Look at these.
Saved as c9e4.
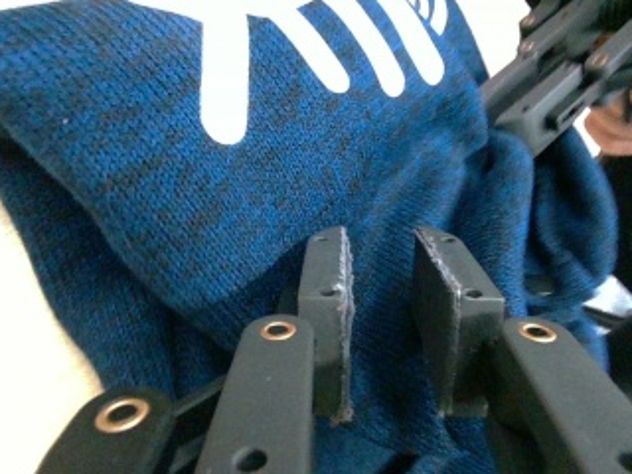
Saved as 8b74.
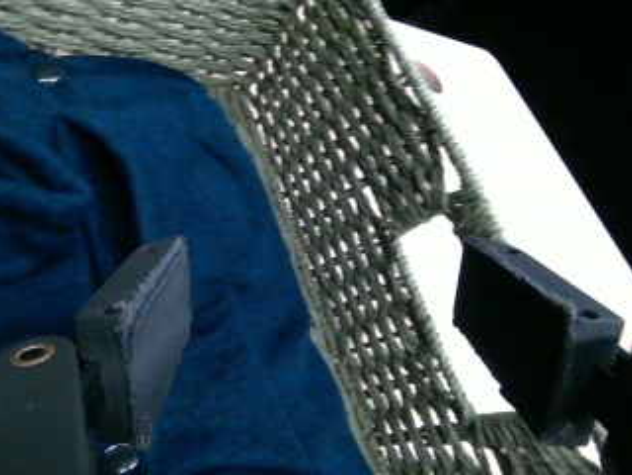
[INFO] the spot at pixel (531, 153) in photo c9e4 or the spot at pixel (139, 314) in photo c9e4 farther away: the spot at pixel (531, 153) in photo c9e4
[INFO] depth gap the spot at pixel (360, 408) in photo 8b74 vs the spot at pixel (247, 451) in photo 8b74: 5.3 cm
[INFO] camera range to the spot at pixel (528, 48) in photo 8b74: 139.4 cm
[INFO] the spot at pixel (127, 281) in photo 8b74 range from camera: 7.5 cm
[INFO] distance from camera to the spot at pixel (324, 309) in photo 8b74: 24.2 cm
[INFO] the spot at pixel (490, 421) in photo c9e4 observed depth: 7.5 cm
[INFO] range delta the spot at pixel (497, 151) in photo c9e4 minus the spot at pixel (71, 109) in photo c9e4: 6.7 cm
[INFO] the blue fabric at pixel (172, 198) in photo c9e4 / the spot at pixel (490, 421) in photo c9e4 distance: 8.4 cm
